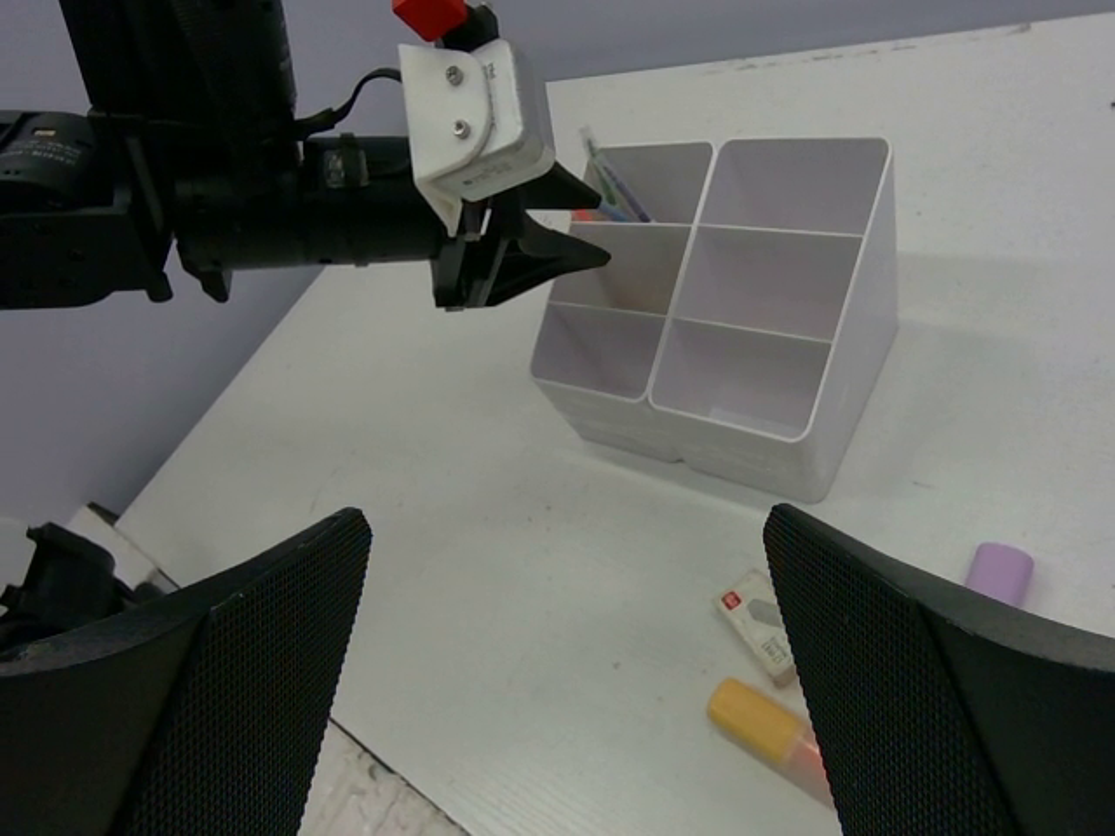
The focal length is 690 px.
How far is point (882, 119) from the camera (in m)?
0.545
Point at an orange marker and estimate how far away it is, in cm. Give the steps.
Pixel: (767, 718)
Opposite edges: (764, 761), (797, 714)
Size in the image = √((797 - 764)² + (761 - 714)²) = 57 px
True size ≈ 2.6 cm
Depth = focal length × true size / size in the image = 690 × 2.6 / 57 = 31.5 cm
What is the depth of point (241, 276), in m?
0.801
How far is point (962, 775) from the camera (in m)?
0.076
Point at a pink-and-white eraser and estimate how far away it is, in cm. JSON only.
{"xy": [762, 620], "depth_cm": 34.7}
